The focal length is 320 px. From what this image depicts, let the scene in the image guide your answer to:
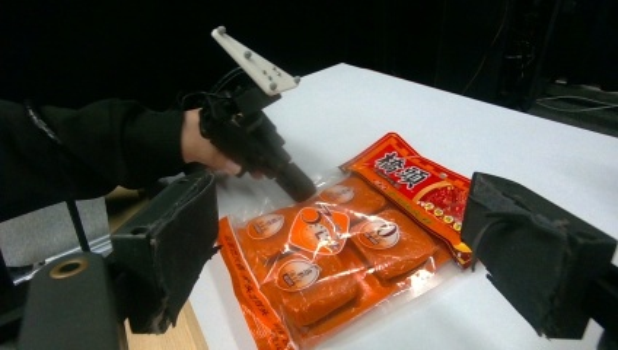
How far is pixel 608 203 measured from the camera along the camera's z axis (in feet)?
0.984

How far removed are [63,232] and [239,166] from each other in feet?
4.744

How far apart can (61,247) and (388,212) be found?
147.2 centimetres

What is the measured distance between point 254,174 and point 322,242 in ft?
0.368

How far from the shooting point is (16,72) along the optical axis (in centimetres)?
89.4

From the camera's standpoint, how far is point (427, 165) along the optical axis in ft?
1.185

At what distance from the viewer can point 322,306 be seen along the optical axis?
23.4 centimetres

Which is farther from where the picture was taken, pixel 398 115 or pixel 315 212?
pixel 398 115

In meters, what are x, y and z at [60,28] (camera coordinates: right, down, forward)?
(-0.706, -0.416, 0.896)

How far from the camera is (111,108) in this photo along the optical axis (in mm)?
319

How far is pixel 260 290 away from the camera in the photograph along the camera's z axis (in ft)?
0.815

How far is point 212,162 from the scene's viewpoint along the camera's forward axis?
0.330 m

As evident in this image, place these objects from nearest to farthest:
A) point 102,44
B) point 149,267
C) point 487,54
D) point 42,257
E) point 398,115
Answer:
point 149,267
point 398,115
point 102,44
point 42,257
point 487,54

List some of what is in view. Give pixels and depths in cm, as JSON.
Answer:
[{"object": "bag", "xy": [328, 255], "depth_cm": 26.5}]

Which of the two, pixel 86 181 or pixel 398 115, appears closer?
pixel 86 181

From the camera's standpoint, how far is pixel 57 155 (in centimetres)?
31.4

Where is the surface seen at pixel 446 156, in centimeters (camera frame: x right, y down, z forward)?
(17.3, -2.2, 39.4)
